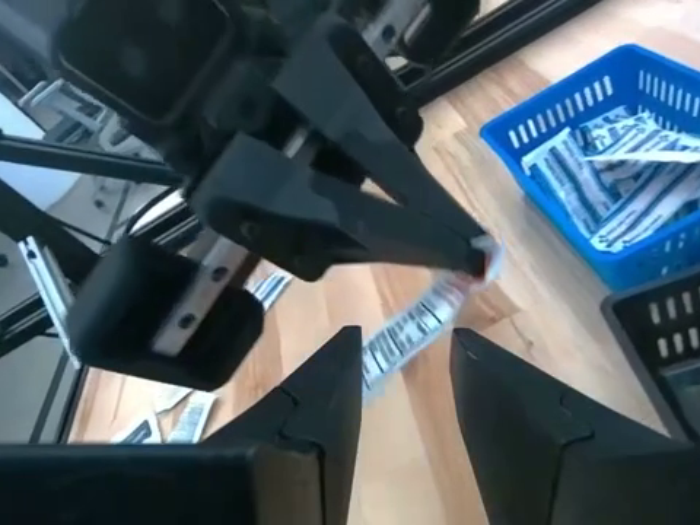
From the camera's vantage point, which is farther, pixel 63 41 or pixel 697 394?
pixel 697 394

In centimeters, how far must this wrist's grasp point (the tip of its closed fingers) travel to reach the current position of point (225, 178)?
7.0

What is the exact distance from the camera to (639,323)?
20.8 centimetres

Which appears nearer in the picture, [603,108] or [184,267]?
[184,267]

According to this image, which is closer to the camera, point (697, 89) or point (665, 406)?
point (665, 406)

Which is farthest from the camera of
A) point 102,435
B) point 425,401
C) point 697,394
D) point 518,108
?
point 102,435

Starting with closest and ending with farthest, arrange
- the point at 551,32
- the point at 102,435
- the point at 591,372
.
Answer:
the point at 591,372
the point at 102,435
the point at 551,32

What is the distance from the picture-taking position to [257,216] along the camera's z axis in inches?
5.30

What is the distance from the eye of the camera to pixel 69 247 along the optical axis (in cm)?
54.5

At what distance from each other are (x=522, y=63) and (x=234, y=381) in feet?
1.313

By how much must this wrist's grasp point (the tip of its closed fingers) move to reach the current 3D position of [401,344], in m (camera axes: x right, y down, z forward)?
(0.000, 0.002, 0.012)

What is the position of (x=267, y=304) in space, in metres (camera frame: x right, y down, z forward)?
(-0.072, 0.037, 0.418)

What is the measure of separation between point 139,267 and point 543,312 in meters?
0.224

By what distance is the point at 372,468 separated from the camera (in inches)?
10.61

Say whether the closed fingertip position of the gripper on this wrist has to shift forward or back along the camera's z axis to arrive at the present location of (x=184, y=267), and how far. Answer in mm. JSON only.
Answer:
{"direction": "forward", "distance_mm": 46}

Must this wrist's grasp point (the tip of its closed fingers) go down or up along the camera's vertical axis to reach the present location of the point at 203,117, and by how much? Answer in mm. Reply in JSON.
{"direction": "up", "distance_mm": 64}

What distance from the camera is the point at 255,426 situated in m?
0.063

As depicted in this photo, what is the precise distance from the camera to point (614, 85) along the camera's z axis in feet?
1.037

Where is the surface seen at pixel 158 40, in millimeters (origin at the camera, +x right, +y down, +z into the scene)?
(-56, -65, 140)

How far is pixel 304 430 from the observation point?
0.061 metres

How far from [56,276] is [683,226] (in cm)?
56.5

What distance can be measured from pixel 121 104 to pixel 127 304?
0.061 metres

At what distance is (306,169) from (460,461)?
19.1 centimetres

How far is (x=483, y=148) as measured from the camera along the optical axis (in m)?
0.408

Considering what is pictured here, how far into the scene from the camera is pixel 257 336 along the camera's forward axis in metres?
0.180

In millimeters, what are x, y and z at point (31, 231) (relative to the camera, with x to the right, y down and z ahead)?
(-345, -34, 518)
